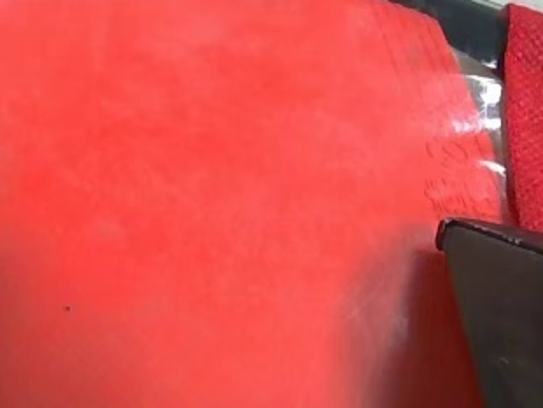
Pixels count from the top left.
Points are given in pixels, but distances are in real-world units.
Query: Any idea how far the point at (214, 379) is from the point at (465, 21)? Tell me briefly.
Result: ~8.9 cm
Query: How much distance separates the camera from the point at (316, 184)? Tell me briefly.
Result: 11.7 cm from the camera.
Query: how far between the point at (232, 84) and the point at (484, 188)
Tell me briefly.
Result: About 4.7 cm, straight-line.
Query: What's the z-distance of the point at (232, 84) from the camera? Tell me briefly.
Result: Looks like 12.9 cm.
